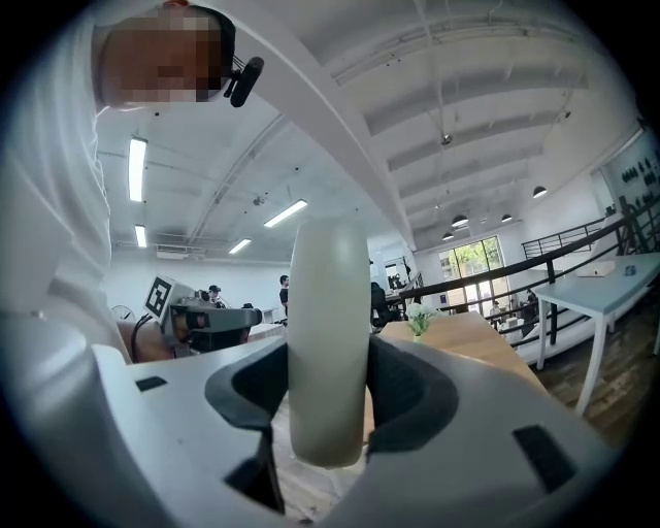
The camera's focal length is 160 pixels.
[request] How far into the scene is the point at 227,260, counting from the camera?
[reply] It's about 201.1 inches away.
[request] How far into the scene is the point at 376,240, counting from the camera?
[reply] It's about 251.1 inches away.
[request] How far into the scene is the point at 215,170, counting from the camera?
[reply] It's about 84.3 inches away.
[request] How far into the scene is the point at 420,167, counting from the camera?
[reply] It's about 133.8 inches away.
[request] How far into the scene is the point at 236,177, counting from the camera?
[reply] It's about 93.9 inches away.
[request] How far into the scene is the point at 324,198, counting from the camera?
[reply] It's about 169.9 inches away.
